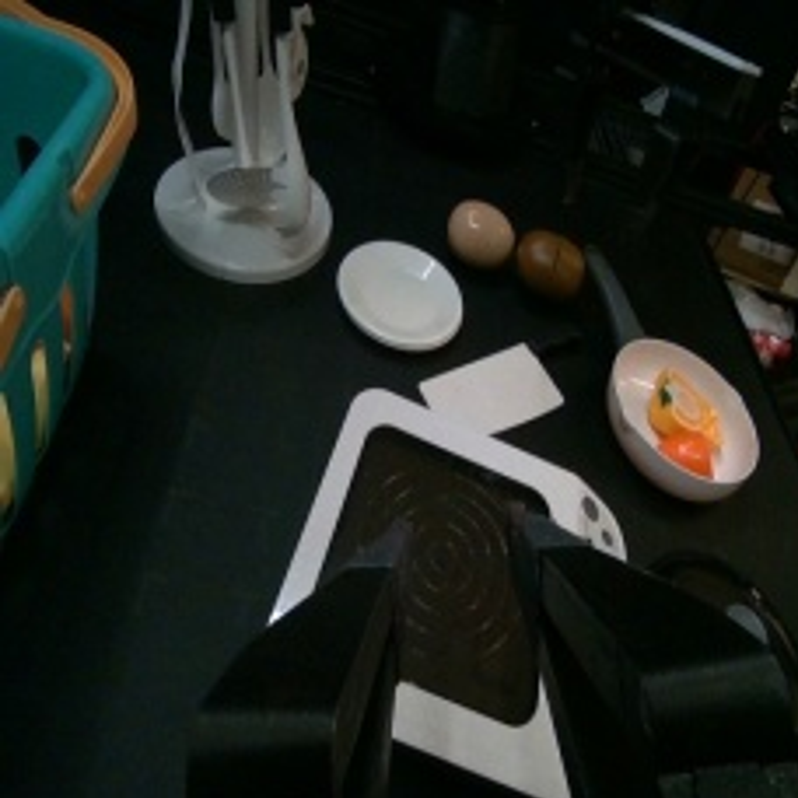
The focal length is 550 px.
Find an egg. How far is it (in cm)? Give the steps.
Location: (481, 236)
Edge pixels: (449, 234), (512, 234)
Apparent size = 512 - 449 = 63 px
Actual size ~ 5.3 cm
Depth = focal length * actual size / apparent size = 550 * 5.3 / 63 = 46.3 cm
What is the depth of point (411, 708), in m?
0.24
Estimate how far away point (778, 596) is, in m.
0.38
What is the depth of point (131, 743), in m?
0.23
